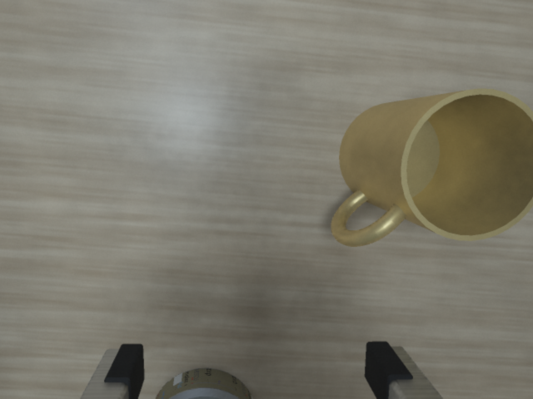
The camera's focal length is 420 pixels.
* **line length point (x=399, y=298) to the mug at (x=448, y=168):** 11.0 centimetres
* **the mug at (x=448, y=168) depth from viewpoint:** 31.9 centimetres
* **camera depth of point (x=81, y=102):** 29.6 centimetres
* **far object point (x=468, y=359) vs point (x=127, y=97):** Point (x=468, y=359)
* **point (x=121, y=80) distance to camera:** 29.7 centimetres
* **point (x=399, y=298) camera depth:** 35.2 centimetres
